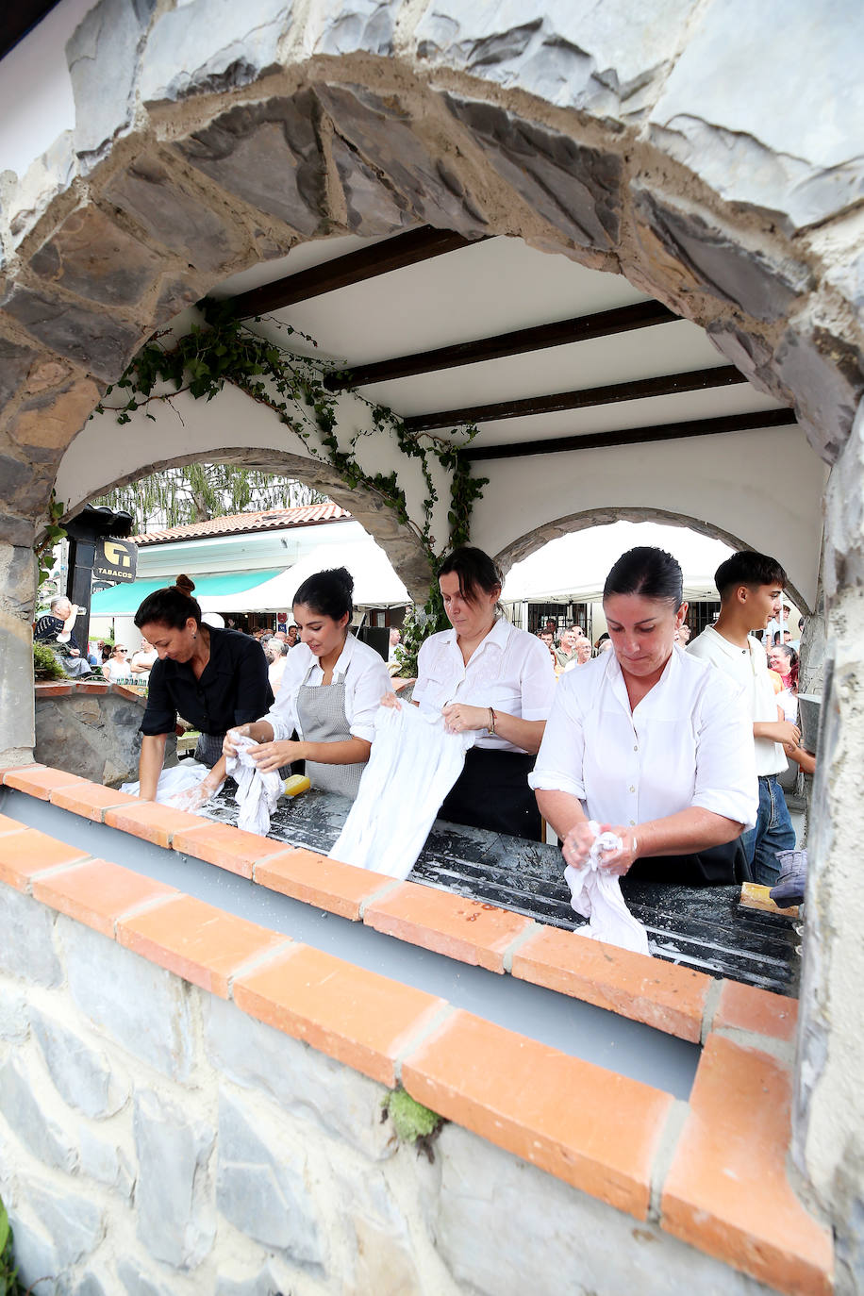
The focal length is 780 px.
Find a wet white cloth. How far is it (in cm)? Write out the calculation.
Pixel: (401, 790)
Opposite edges: (368, 867), (433, 714)
Apparent size = √((433 - 368)² + (867 - 714)²) = 166 px
Real size ≈ 44.0 cm
Depth = focal length · real size / apparent size = 780 · 44.0 / 166 = 206.7 cm
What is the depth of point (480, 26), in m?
1.101
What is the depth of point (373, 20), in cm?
119.3
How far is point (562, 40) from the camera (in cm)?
104.5
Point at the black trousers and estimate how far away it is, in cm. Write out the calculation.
Pixel: (696, 867)
Opposite edges: (627, 872), (746, 863)
Apparent size = √((746 - 627)² + (872 - 863)²) = 119 px
Real size ≈ 28.2 cm
Depth = focal length · real size / apparent size = 780 · 28.2 / 119 = 184.8 cm
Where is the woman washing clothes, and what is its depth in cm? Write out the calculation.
Pixel: (651, 741)
Opposite edges: (630, 550), (669, 882)
Apparent size = √((669 - 630)² + (882 - 550)²) = 334 px
Real size ≈ 78.0 cm
Depth = focal length · real size / apparent size = 780 · 78.0 / 334 = 182.2 cm
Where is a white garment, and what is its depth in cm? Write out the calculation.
Pixel: (651, 744)
Opposite edges: (544, 734), (752, 752)
Apparent size = √((752 - 544)² + (752 - 734)²) = 209 px
Real size ≈ 48.7 cm
Depth = focal length · real size / apparent size = 780 · 48.7 / 209 = 181.8 cm
